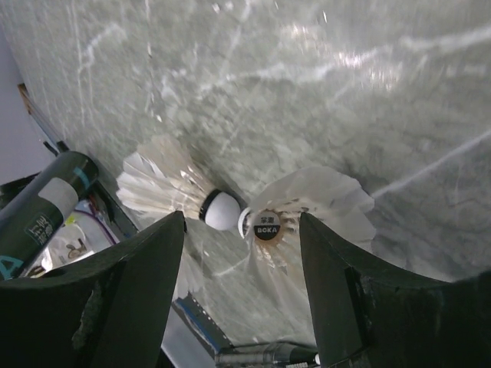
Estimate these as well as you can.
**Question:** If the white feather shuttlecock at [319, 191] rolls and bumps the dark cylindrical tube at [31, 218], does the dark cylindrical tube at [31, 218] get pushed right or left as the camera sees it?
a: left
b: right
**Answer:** a: left

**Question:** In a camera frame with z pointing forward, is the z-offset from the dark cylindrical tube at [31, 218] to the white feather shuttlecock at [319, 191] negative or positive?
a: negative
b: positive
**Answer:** a: negative

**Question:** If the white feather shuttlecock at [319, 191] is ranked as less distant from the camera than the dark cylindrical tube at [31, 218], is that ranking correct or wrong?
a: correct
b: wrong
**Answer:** a: correct

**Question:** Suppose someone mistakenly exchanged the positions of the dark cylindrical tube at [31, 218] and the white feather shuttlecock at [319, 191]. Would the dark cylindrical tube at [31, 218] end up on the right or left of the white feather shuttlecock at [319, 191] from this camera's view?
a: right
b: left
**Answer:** a: right

